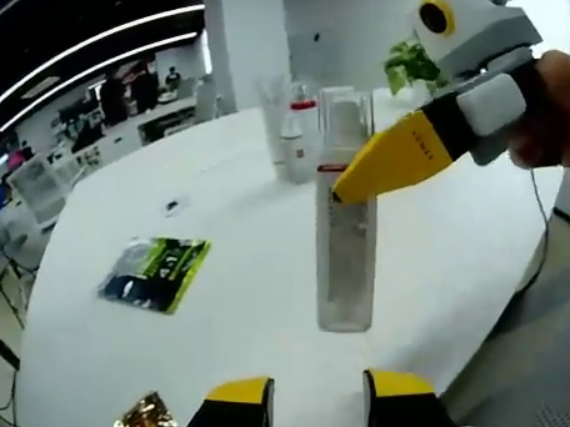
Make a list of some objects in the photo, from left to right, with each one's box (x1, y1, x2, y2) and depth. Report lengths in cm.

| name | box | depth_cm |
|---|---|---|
| bottle with red cap | [280, 85, 321, 184] | 38.0 |
| clear plastic bottle | [280, 107, 311, 184] | 39.2 |
| clear plastic bottle | [316, 90, 378, 332] | 11.5 |
| green potted plant | [384, 39, 449, 95] | 76.8 |

